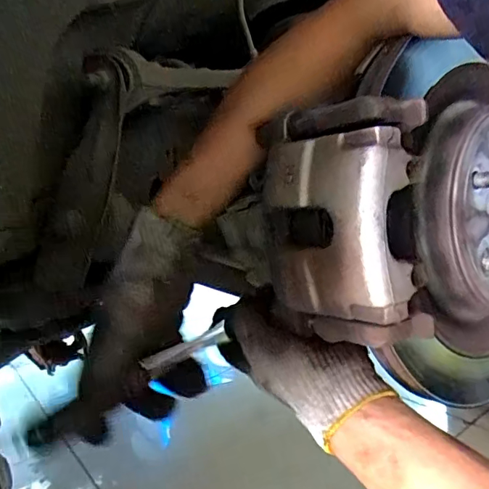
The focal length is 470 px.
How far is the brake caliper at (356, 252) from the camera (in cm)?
31.2
